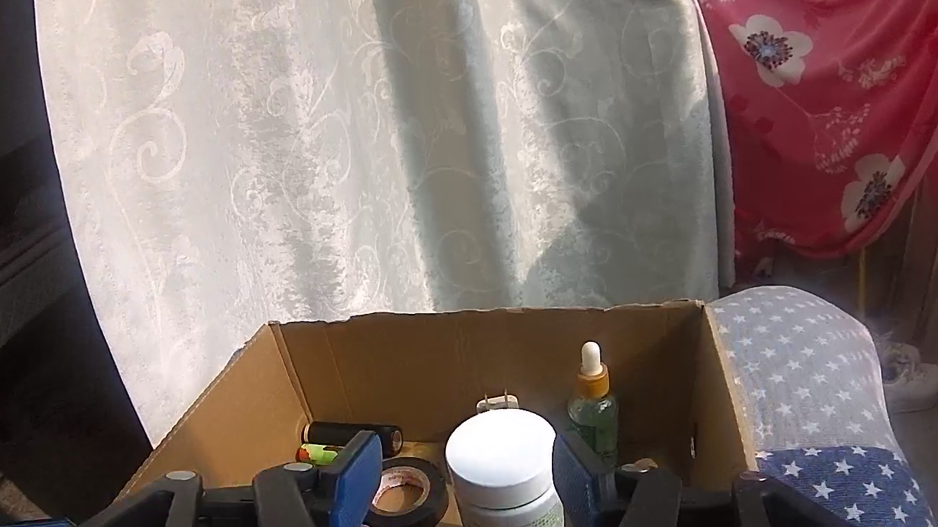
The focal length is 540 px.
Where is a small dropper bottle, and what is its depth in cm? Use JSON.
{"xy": [590, 407], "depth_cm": 31.4}
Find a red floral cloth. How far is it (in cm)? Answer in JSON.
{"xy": [851, 20], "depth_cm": 83.3}
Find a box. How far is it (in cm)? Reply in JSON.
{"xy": [418, 374], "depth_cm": 36.9}
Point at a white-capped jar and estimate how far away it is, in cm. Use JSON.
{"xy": [498, 455], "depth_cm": 23.1}
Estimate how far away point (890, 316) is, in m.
1.040
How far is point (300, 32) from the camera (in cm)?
52.4
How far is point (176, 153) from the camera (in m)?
0.456
